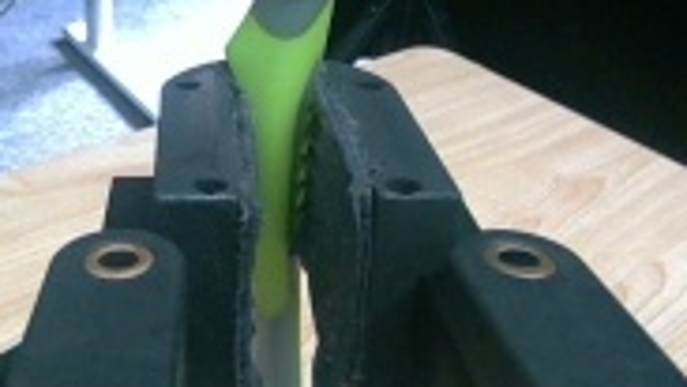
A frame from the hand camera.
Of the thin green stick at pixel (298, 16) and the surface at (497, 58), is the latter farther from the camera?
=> Yes
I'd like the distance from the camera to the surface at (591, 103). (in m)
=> About 1.494 metres
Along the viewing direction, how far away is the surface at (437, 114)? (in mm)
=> About 566 millimetres
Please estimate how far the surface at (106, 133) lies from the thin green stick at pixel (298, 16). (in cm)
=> About 156.9 centimetres
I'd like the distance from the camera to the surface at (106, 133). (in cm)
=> About 159.1 centimetres
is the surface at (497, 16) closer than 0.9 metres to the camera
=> No
